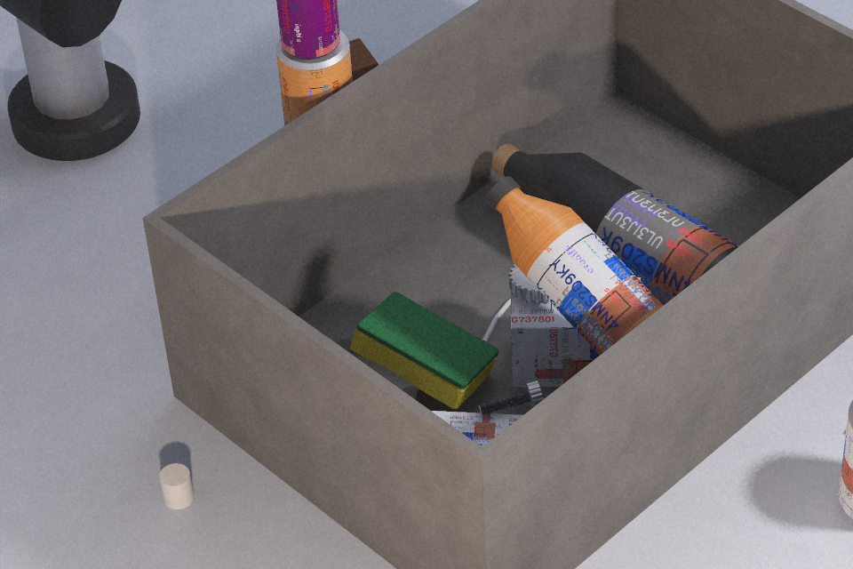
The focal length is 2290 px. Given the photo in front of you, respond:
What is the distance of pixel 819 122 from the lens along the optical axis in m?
2.150

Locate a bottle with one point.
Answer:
[571, 267]

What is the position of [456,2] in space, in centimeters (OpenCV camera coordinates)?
(3.2, -30.7, 248.5)

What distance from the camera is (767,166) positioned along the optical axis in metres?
2.242

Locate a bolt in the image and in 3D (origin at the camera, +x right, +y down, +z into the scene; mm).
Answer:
[516, 400], at (77, 99, 1948)

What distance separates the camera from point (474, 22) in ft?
6.948

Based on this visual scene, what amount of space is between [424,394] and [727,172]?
416mm

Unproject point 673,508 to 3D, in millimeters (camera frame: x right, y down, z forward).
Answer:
(211, 192, 1958)

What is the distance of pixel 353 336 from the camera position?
2120 millimetres

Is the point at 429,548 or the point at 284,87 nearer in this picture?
the point at 429,548

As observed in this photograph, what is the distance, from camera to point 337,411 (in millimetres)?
1849

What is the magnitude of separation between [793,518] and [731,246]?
0.262 m

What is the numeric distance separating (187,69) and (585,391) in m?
0.807

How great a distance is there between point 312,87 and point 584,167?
0.275 meters

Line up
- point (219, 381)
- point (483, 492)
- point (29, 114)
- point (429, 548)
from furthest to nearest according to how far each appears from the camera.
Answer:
point (29, 114) → point (219, 381) → point (429, 548) → point (483, 492)

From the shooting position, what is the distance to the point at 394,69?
2.064 metres

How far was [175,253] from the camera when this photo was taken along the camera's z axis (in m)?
1.916

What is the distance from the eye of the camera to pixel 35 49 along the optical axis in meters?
2.259

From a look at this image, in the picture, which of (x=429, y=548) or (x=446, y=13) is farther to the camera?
(x=446, y=13)
